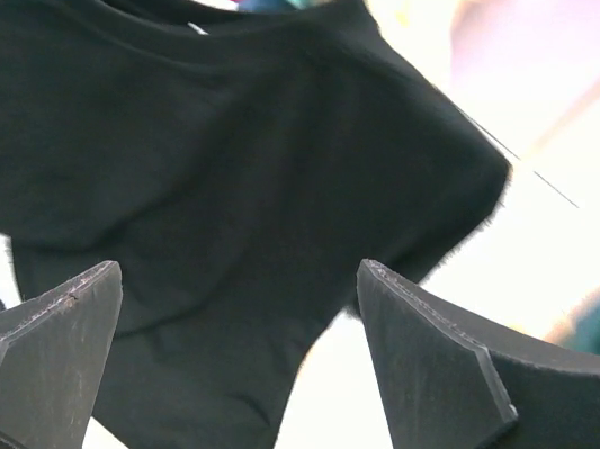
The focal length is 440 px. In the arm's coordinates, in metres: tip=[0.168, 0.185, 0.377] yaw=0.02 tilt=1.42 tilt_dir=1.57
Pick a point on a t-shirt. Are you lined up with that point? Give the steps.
T-shirt: at (234, 154)
Going straight down, the gripper lands at: (211, 407)
Error right in the picture ≈ 0.003 m
Error up in the picture ≈ 0.125 m
Picture right, in the arm's axes = (cos(yaw), sin(yaw)) = (cos(0.02), sin(0.02)) = (1.000, 0.020)
Picture up, in the arm's axes = (-sin(yaw), cos(yaw)) = (-0.020, 1.000)
Move = error right × picture right + error up × picture up = 0.003 × (1.000, 0.020) + 0.125 × (-0.020, 1.000) = (0.001, 0.125) m
Goal = tip + move = (0.168, 0.185) + (0.001, 0.125) = (0.169, 0.310) m
Length of the move = √(0.001² + 0.125²) = 0.125 m
Lined up (within 0.02 m)? 0.125 ≥ 0.02, so no
